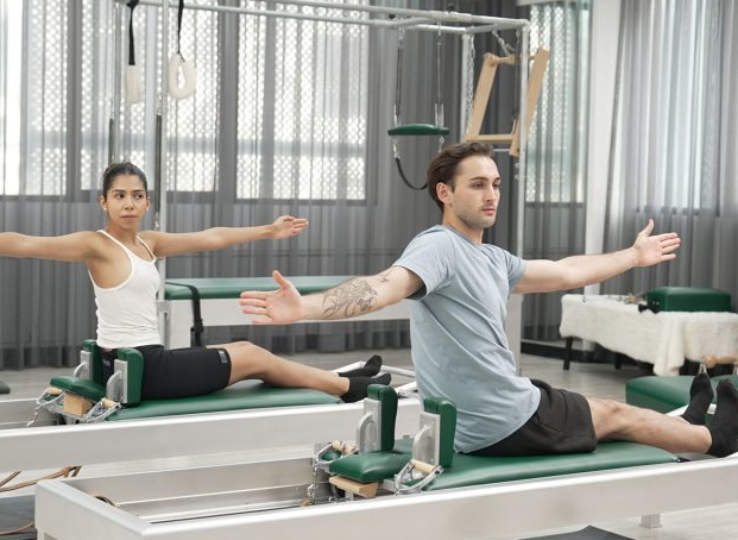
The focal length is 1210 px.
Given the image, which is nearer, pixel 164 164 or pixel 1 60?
pixel 164 164

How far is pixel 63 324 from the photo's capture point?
6265mm

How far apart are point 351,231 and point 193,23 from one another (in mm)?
1514

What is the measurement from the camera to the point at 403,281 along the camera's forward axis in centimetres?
236

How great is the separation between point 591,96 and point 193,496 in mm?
4803

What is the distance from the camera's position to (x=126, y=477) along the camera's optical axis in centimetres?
260

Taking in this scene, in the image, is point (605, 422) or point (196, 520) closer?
point (196, 520)

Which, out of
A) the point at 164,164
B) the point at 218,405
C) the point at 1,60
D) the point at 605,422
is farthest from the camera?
the point at 1,60

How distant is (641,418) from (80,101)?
13.7 feet

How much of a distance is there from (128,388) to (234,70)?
3.71 m

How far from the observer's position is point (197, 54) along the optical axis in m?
6.54

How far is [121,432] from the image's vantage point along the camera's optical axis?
3081 millimetres

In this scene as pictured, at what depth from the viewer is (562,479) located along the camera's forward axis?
8.11ft

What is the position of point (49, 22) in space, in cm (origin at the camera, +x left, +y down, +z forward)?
(161, -124, 609)

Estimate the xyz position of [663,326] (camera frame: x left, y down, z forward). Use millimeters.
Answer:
(-1404, 269, 5774)

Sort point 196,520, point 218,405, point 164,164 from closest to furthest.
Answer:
point 196,520, point 218,405, point 164,164

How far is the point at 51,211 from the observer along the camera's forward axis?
242 inches

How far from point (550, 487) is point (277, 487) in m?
0.69

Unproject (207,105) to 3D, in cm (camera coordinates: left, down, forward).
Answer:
(88, -90, 660)

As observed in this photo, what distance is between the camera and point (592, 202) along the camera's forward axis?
22.8ft

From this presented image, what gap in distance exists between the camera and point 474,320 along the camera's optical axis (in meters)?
2.55

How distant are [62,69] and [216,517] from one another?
444 centimetres

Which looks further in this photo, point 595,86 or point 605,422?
point 595,86
